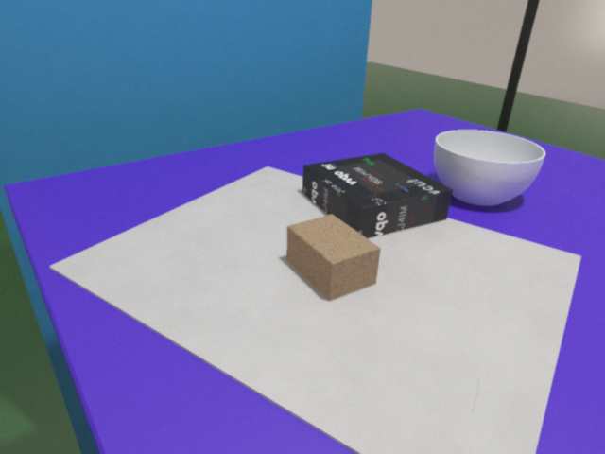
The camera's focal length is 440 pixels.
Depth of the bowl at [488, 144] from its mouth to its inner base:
6 cm
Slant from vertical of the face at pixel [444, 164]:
7 deg
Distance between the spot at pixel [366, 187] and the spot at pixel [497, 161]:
20 cm
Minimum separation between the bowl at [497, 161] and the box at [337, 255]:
16 cm
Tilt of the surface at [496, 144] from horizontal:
85 deg
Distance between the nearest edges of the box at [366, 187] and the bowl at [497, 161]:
3 cm
